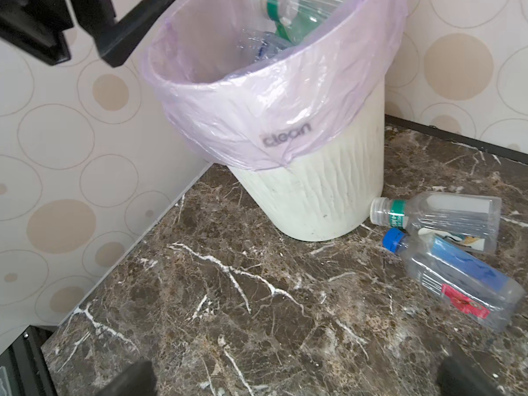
Q: Which direction, left or right, do you sweep the blue-capped bottle seen at (459, 278) to get it closer to the gripper, as the camera sees it?
A: left
Q: Bucketing x into two bins where bin 0 is the right half, which does the blue-capped bottle seen at (459, 278) fall in, column 1 or column 0?
A: column 0
Q: Ranked by vertical place in the image, with rank 1 nearest the top edge, which of the blue-capped bottle seen at (459, 278) or the green-labelled bottle seen at (438, 217) has the lower-numbered rank?
A: the green-labelled bottle
